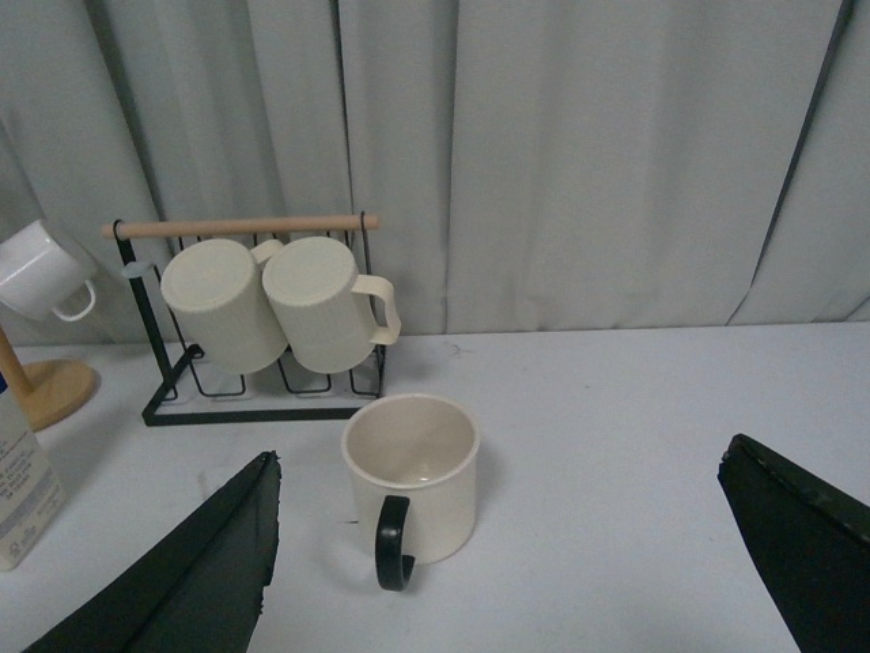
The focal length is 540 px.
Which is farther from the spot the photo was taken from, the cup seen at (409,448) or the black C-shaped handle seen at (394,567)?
cup
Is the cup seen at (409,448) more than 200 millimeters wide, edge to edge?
Nope.
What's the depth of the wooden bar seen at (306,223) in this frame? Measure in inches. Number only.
18.9
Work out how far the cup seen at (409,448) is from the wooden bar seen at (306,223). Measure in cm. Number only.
21.7
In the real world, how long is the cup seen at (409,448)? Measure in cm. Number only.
11.8
